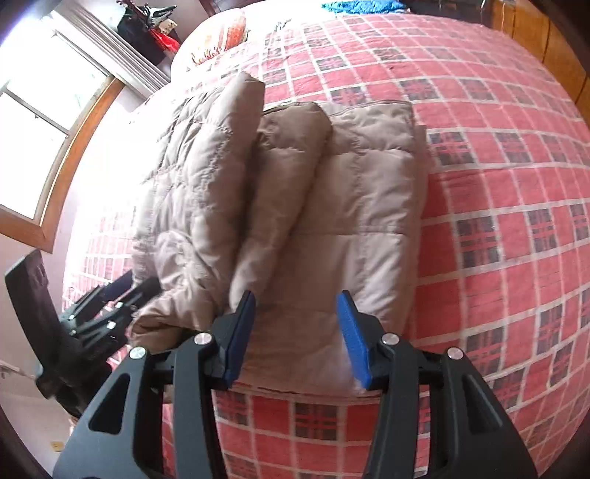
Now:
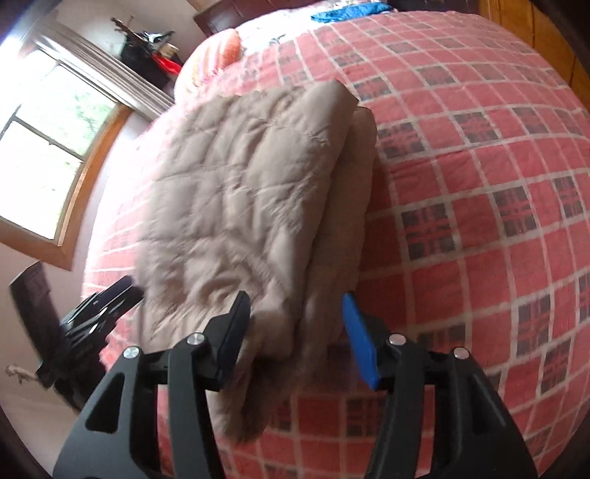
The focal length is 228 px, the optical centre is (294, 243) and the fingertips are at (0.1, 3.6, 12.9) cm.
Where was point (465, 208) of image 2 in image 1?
[507, 223]
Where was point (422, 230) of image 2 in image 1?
[473, 240]
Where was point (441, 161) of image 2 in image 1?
[487, 175]
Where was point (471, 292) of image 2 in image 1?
[509, 298]
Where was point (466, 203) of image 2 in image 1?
[508, 219]
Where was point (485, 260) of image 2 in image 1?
[520, 271]
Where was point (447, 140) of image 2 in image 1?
[491, 156]
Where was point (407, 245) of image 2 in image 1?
[461, 253]
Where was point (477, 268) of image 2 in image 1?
[514, 277]
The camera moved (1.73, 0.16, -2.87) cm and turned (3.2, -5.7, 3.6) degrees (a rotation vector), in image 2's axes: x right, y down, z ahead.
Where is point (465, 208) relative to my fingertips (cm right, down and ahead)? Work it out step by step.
In image 1: (507, 223)
Lens distortion: too large to triangulate
Depth ≈ 18.2 cm
Right of the camera ≈ 17.4 cm
Down from the camera ≈ -3.6 cm
Offset = (right, down, depth) - fingertips = (17.4, -3.6, 18.2) - (0.1, 3.6, 12.9) = (17.3, -7.2, 5.3) cm
Would the fingertips close on that exact spot? no
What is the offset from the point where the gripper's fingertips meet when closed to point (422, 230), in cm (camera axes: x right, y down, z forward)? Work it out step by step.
In image 1: (473, 240)
Lens distortion: too large to triangulate
Depth ≈ 19.8 cm
Right of the camera ≈ 12.5 cm
Down from the camera ≈ -1.3 cm
Offset = (right, down, depth) - fingertips = (12.5, -1.3, 19.8) - (0.1, 3.6, 12.9) = (12.4, -4.9, 6.9) cm
Would the fingertips close on that exact spot? no
